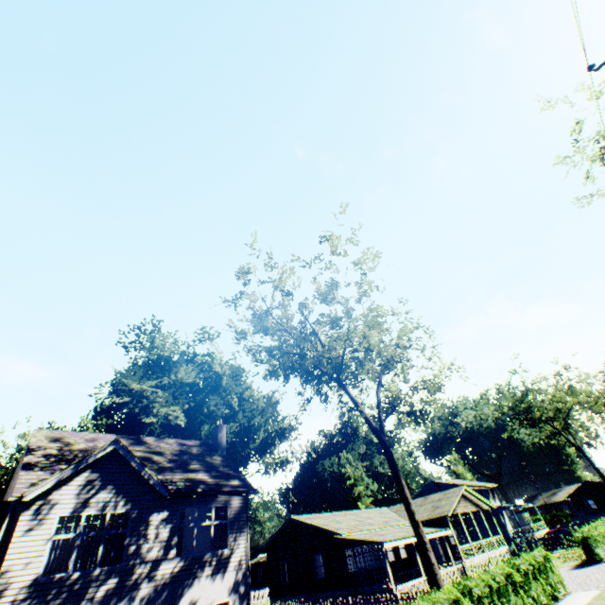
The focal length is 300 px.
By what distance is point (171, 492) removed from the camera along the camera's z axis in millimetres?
14953

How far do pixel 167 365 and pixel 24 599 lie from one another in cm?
3573

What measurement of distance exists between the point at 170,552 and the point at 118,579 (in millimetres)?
2144

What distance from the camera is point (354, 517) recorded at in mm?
30750

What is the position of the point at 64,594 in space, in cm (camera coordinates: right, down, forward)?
(-886, 1087, 1127)

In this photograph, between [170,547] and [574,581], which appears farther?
[574,581]

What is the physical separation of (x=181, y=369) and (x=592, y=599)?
43972 millimetres

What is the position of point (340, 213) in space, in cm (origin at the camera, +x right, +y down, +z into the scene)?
(252, -588, 1992)

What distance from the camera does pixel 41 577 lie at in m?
11.2

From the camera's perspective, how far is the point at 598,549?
21125 millimetres

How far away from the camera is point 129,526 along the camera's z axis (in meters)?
13.5

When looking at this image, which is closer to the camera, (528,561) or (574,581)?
(528,561)

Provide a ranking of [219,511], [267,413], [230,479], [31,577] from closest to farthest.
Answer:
[31,577] → [219,511] → [230,479] → [267,413]

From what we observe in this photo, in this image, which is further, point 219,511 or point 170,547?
point 219,511

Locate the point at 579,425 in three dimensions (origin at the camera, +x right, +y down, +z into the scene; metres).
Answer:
(47.01, 20.90, 51.25)

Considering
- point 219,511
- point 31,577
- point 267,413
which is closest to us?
point 31,577

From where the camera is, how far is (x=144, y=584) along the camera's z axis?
12.8 metres

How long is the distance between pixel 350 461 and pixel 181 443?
4952cm

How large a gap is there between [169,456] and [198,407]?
3003 cm

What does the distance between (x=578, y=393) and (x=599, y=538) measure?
61753mm

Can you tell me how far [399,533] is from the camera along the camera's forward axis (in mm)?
25281

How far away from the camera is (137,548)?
43.6 feet

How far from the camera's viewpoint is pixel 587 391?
2704 inches
